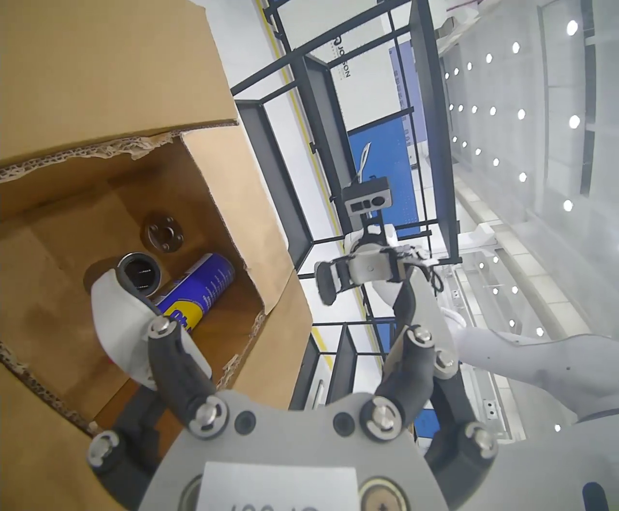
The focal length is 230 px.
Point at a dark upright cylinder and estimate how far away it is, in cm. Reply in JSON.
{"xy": [140, 274], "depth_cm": 26.6}
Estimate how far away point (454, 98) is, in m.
4.21
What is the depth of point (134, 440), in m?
0.07
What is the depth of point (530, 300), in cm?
405.8
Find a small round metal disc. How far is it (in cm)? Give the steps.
Pixel: (163, 235)
Endpoints: (142, 225), (183, 241)
Size in the image = √((183 − 142)² + (241 − 225)²) = 44 px
Actual size ≈ 6.2 cm
Depth = focal length × actual size / size in the image = 230 × 6.2 / 44 = 32.4 cm
